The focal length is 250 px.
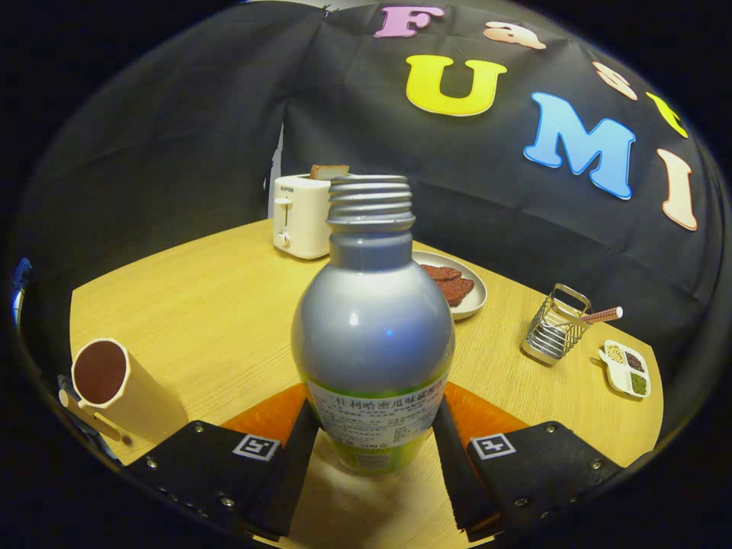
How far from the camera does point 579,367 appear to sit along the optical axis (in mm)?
250

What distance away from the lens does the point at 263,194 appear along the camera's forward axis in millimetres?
1011

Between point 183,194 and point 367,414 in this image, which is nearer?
point 367,414

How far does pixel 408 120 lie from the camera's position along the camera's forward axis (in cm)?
61.8

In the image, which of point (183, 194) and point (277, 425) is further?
point (183, 194)

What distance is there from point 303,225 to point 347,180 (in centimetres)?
39.1

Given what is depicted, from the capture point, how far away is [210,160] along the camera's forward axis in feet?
2.398

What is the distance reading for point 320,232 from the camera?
469mm

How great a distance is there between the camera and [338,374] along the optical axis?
0.074 meters

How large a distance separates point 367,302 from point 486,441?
0.249 ft

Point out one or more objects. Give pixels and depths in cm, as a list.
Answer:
- uncapped bottle (373,335): 7.2 cm

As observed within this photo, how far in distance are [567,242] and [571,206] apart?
107mm

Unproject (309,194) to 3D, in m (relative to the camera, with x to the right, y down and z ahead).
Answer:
(-0.101, -0.161, 0.412)

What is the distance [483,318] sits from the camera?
0.357 metres

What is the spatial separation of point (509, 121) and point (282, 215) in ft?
2.081

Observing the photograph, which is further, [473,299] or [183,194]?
[183,194]

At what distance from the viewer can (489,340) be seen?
311 mm

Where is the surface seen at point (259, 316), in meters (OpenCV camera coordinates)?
(-0.157, 0.068, 0.341)
